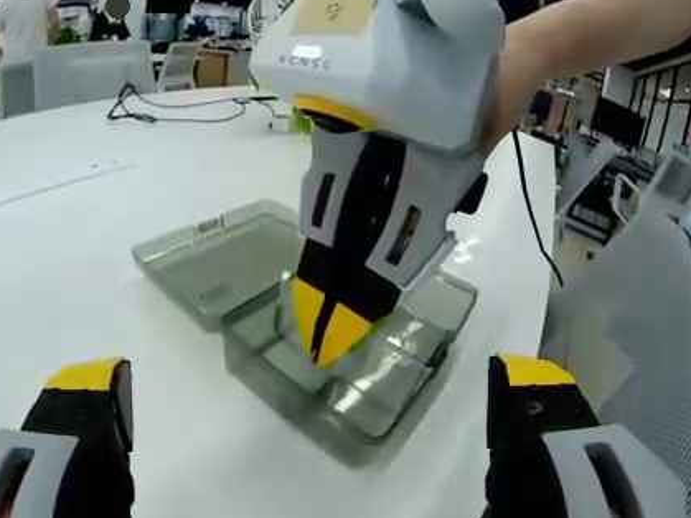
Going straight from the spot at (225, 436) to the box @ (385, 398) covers 10 cm.
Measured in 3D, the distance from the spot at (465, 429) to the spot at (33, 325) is 32 cm.
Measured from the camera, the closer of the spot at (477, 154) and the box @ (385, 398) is the spot at (477, 154).
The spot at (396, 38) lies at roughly 7 cm from the camera.
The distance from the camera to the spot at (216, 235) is 30 cm.
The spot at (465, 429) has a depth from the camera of 21 cm.
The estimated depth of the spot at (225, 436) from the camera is 17 cm.
